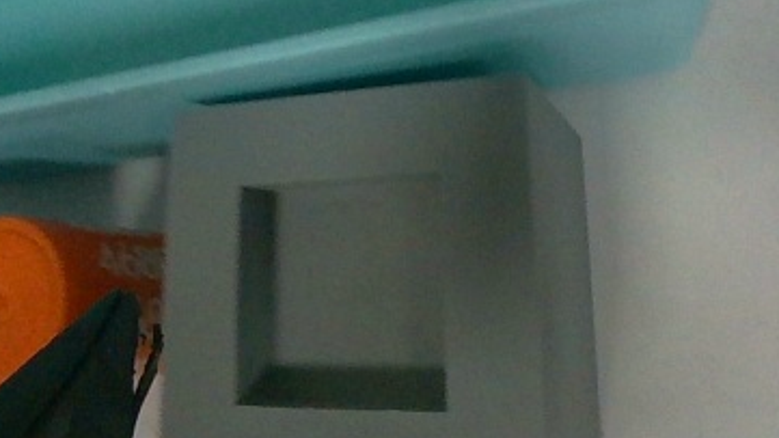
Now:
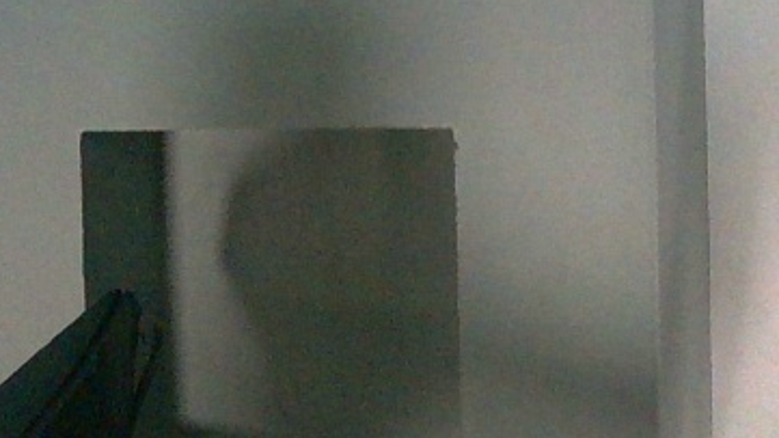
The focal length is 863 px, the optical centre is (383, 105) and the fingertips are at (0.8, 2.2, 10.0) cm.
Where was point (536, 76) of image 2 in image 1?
[471, 145]
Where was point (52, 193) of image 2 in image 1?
[221, 221]
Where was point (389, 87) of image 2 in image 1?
[402, 155]
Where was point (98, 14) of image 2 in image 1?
[251, 124]
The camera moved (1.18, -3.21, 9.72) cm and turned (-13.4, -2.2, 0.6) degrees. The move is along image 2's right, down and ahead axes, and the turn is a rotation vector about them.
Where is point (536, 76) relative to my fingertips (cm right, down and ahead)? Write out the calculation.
Same point in image 1: (471, 145)
Lens distortion: small
With the camera's turn undone = (471, 145) rotated by (13.4, 2.2, -0.6) degrees = (506, -60)
Disparity in y = -60 - 76 = -136 px
Pixels from centre = -60 - 105 = -165 px
Depth = (focal length * move down - pixels from centre * move ahead) / disparity = (863 * (-3.21) - (-165) * 9.72) / (-136) = (-2770.23 - (-1603.8)) / (-136) = -1166.43 / (-136) = 8.6 cm
Right of the camera = (x - centre x) * depth / focal length = (536 - 383) * 8.6 / 863 = 1.5 cm
Down from the camera = (y - centre y) * depth / focal length = (76 - 105) * 8.6 / 863 = -0.3 cm
From the fingertips = (right, down, depth) - fingertips = (1.5, -0.3, 8.6) - (0.8, 2.2, 10.0) = (0.7, -2.5, -1.4) cm
Would closing now pinch that exact spot? no
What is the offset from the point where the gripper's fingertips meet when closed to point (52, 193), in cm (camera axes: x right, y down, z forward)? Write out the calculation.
Same point in image 1: (221, 221)
Lens distortion: small
With the camera's turn undone = (221, 221) rotated by (13.4, 2.2, -0.6) degrees = (256, 20)
Disparity in x = 256 - 52 = 204 px
Pixels from centre = 256 - 383 = -127 px
Depth = (focal length * move right - pixels from centre * move ahead) / disparity = (863 * 1.18 - (-127) * 9.72) / 204 = (1018.34 - (-1234.44)) / 204 = 2252.78 / 204 = 11.0 cm
Right of the camera = (x - centre x) * depth / focal length = (52 - 383) * 11.0 / 863 = -4.2 cm
Down from the camera = (y - centre y) * depth / focal length = (193 - 105) * 11.0 / 863 = 1.1 cm
From the fingertips = (right, down, depth) - fingertips = (-4.2, 1.1, 11.0) - (0.8, 2.2, 10.0) = (-5.0, -1.1, 1.0) cm
Would closing now pinch that exact spot? no
